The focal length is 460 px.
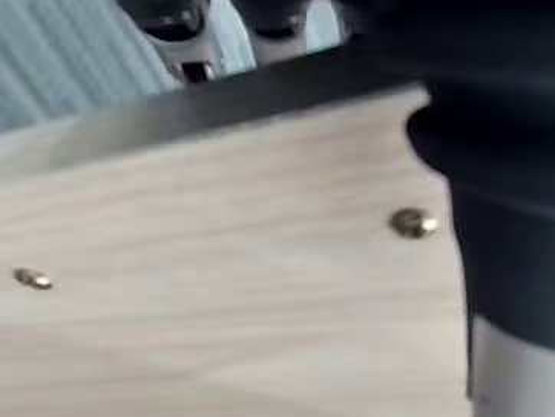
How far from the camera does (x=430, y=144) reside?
62mm

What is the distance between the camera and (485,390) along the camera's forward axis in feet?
0.245

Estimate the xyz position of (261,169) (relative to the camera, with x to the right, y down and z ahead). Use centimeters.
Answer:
(-0.4, -1.1, 13.1)

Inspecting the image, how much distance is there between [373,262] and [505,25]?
110 mm

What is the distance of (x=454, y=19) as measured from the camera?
47mm

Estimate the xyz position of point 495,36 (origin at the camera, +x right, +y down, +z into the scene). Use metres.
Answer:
(0.022, -0.017, 0.045)

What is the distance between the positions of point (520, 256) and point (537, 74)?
2.5 centimetres

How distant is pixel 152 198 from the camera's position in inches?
5.61

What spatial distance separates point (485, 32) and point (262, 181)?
9.3cm

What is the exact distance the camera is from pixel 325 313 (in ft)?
0.491

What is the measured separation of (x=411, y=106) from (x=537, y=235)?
40mm

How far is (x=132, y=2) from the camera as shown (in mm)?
73

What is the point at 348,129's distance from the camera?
10.4 centimetres

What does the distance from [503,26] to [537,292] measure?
3.5 cm

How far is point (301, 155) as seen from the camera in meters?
0.122

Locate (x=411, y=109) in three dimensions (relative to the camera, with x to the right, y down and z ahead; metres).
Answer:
(0.025, -0.019, 0.086)

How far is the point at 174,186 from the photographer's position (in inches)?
5.50
